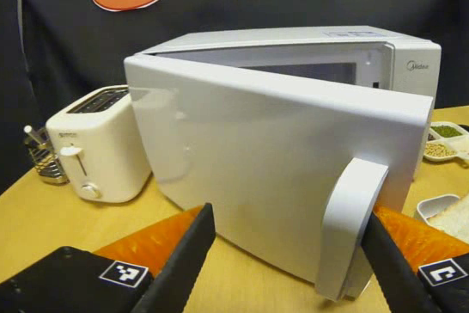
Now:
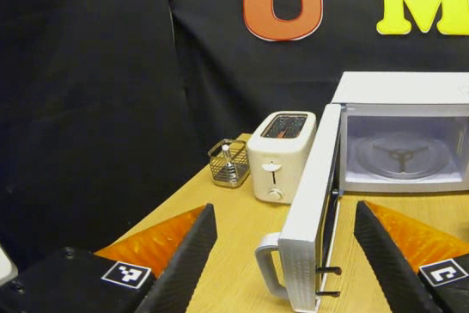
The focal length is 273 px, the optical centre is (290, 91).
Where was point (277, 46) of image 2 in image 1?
[123, 17]
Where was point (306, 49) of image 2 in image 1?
[155, 18]
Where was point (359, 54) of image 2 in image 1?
[217, 21]
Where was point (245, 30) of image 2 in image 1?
[89, 2]
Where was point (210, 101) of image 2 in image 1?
[59, 90]
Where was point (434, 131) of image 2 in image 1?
hidden
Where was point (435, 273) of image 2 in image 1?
on the gripper
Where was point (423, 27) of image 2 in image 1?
out of view
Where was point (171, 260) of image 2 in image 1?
on the gripper
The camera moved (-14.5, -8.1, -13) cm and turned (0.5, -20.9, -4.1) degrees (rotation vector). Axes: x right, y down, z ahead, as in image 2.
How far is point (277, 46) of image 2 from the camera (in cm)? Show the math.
Same point in image 1: (123, 17)
Lens distortion: too large to triangulate
Depth by eye ~ 86.9 cm
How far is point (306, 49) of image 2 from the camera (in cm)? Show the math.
Same point in image 1: (155, 18)
Lens distortion: too large to triangulate
Depth by eye ~ 85.8 cm
